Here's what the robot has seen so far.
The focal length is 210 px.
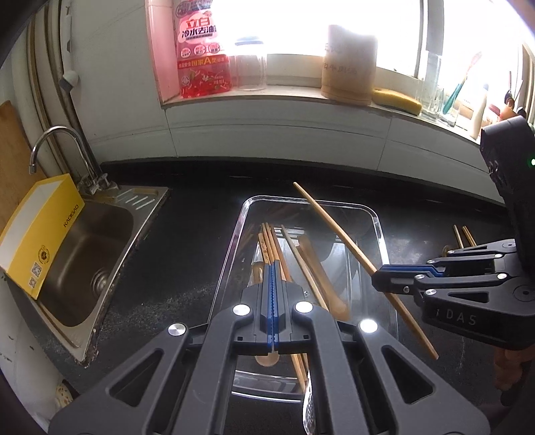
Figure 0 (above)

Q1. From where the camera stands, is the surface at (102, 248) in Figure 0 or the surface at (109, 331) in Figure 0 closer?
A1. surface at (109, 331) in Figure 0

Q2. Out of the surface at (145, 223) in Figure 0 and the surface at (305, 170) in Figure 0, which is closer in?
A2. surface at (145, 223) in Figure 0

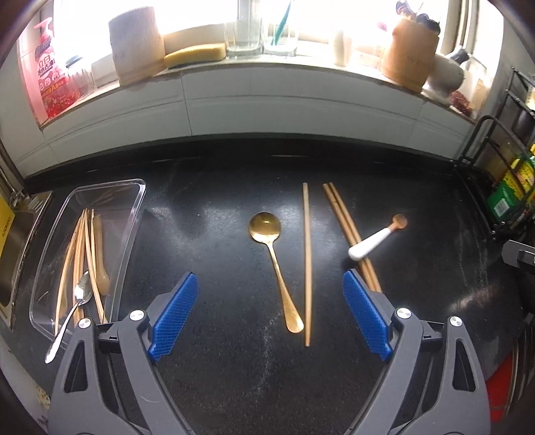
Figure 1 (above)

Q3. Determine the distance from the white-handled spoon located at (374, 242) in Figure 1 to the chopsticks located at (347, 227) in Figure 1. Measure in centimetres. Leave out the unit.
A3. 4.6

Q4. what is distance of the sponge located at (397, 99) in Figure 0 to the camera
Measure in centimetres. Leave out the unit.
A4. 28.0

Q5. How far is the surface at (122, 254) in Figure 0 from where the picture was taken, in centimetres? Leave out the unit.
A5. 28.9

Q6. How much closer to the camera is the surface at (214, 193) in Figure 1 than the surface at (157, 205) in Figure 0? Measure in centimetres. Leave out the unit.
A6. 5.8

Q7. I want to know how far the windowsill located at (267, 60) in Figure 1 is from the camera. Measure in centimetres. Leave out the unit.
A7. 25.8

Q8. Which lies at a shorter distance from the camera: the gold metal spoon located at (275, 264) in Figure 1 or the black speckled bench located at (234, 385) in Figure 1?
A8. black speckled bench

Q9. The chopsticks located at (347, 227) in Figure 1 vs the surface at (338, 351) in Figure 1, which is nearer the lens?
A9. surface at (338, 351) in Figure 1

